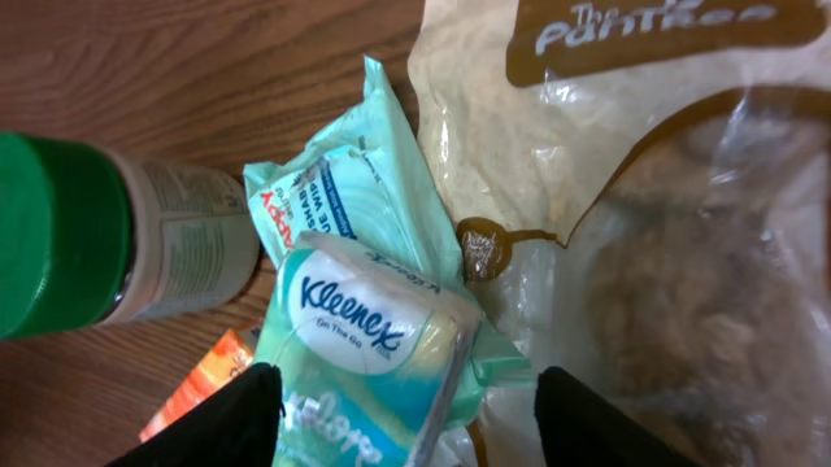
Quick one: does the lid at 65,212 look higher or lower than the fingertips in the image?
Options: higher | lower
higher

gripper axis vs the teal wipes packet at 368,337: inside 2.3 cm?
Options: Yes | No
Yes

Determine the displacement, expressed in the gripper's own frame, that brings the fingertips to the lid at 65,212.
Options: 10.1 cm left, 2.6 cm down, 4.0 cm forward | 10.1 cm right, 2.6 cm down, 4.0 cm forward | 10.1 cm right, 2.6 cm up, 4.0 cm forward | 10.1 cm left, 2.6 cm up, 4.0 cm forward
10.1 cm left, 2.6 cm up, 4.0 cm forward

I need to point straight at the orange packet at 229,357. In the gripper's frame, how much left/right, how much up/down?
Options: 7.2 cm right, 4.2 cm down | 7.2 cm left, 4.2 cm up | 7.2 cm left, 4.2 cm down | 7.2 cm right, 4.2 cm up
7.2 cm left, 4.2 cm down

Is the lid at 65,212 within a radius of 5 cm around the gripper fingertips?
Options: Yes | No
No

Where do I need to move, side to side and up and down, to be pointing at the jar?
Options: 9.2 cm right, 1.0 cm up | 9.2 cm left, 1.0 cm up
9.2 cm left, 1.0 cm up

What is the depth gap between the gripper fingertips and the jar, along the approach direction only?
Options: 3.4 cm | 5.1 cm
5.1 cm

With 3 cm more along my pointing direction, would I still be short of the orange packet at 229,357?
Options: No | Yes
Yes

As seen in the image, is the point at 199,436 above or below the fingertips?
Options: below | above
below

